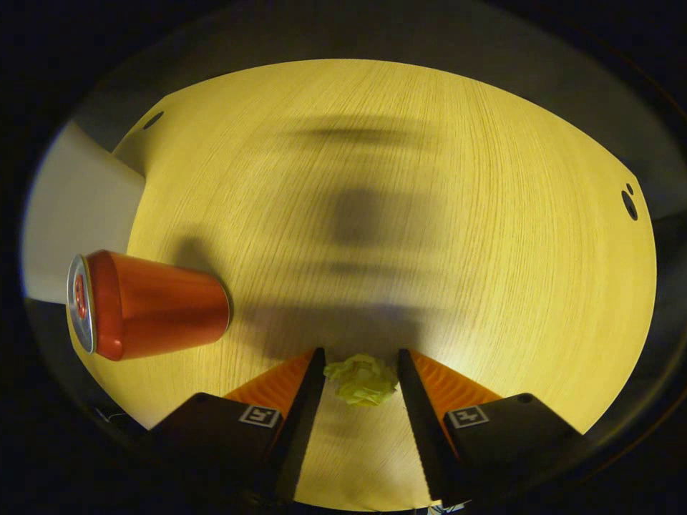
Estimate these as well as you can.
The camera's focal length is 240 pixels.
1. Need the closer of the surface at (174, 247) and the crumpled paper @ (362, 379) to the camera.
crumpled paper @ (362, 379)
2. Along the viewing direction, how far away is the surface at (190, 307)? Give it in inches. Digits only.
4.7
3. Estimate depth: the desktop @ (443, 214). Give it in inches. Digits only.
5.8
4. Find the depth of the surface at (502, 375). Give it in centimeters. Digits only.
12.1
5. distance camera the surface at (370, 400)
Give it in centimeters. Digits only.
11.5
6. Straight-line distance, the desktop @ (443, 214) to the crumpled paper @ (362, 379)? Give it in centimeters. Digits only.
13.4
